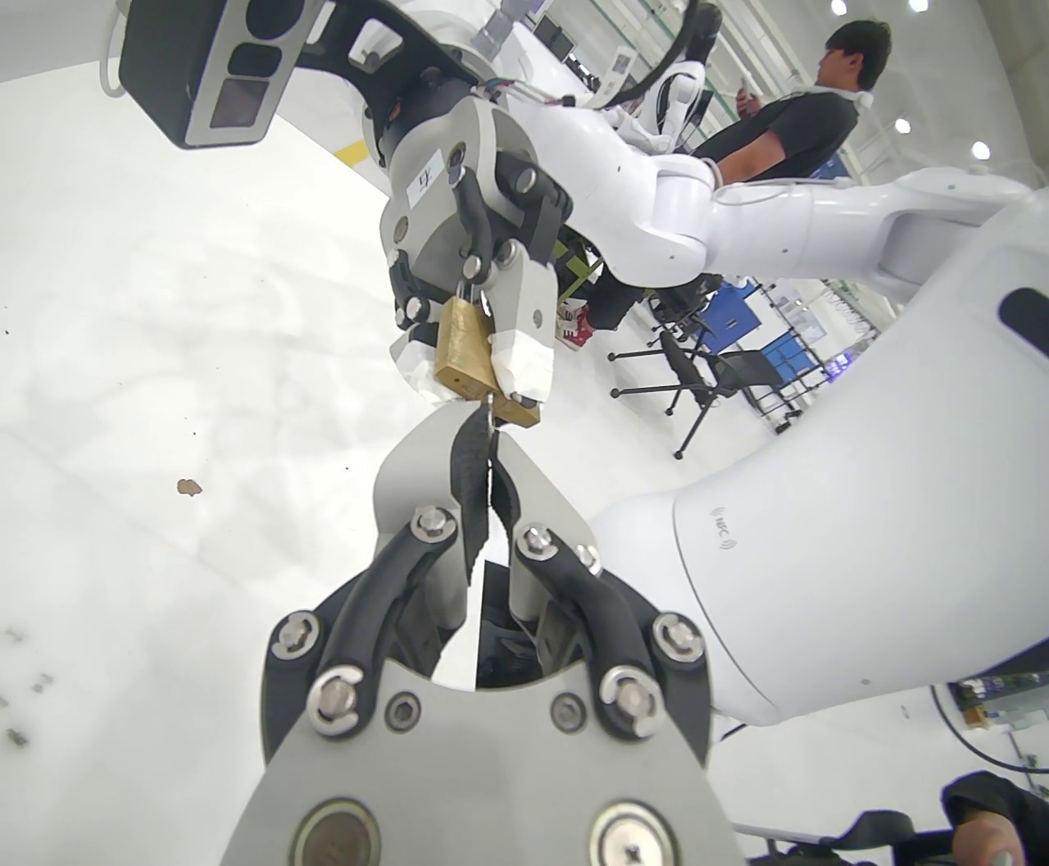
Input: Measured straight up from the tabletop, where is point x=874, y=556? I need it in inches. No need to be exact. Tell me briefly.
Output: Point x=874, y=556 is 10 inches above the tabletop.
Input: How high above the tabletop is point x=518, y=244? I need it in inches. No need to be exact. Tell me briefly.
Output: Measured up from the tabletop, point x=518, y=244 is at 10 inches.
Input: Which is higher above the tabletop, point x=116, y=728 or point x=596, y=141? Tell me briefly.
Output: The one that's higher is point x=596, y=141.
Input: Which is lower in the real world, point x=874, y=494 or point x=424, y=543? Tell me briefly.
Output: The one that's lower is point x=424, y=543.
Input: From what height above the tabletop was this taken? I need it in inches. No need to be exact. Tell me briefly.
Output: The lens's height over the tabletop is 11 inches.
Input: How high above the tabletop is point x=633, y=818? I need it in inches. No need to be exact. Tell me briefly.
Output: Relative to the tabletop, the height of point x=633, y=818 is 10 inches.
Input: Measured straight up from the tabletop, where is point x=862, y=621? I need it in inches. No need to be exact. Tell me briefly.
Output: Relative to the tabletop, the height of point x=862, y=621 is 9 inches.
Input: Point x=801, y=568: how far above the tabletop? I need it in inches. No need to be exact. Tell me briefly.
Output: Measured up from the tabletop, point x=801, y=568 is at 9 inches.
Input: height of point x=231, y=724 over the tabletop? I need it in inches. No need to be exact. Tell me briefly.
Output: Measured up from the tabletop, point x=231, y=724 is at 0 inches.
